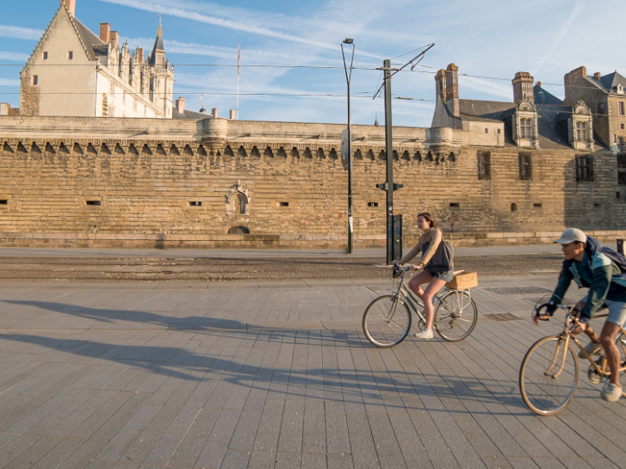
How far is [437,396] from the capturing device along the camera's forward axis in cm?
403

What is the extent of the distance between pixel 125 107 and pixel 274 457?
149 ft

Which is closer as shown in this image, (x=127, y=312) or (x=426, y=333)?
(x=426, y=333)

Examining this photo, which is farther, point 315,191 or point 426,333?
point 315,191

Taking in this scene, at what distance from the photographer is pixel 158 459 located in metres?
2.84

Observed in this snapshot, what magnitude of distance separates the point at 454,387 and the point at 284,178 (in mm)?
26577

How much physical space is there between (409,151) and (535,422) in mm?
30055

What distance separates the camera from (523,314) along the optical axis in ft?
23.6

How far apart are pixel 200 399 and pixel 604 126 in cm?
4605

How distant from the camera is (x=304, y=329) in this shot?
20.3 feet

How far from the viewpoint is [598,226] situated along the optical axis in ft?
125

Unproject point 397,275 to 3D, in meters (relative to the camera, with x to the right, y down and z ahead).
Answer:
(0.98, 0.48, 5.57)

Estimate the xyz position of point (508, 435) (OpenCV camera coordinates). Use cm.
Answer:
(134, 139, 338)

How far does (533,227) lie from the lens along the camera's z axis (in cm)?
3552

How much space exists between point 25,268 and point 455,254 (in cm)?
1480

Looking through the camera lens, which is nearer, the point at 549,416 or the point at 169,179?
the point at 549,416

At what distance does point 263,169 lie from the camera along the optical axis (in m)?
29.7

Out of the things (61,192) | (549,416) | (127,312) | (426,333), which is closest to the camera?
(549,416)

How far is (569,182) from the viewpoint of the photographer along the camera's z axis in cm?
3667

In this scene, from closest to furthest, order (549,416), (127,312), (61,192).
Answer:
(549,416) → (127,312) → (61,192)

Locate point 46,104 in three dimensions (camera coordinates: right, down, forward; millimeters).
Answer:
(-22217, -10845, 34939)

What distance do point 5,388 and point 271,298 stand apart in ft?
16.0

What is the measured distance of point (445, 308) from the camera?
5.67 meters
